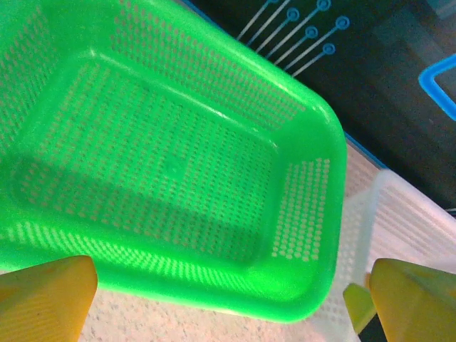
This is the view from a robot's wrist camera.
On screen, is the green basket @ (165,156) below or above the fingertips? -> above
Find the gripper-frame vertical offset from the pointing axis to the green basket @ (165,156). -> 6.5 cm down
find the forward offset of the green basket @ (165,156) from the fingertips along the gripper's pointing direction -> 24.0 cm
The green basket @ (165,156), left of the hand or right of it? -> left
